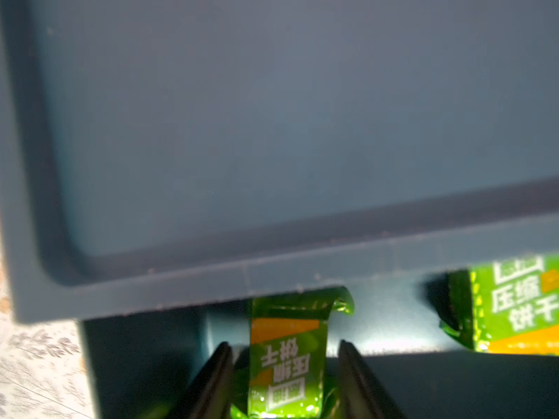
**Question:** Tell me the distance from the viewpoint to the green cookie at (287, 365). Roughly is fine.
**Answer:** 0.08 metres

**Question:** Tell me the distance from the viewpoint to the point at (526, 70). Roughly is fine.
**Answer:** 0.04 metres

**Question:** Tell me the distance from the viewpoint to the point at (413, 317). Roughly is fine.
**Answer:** 0.11 metres

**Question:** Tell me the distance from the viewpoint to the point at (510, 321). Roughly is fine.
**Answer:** 0.08 metres

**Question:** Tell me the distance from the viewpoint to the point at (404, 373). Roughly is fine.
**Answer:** 0.11 metres

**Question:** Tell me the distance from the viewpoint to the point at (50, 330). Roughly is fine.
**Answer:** 0.15 metres

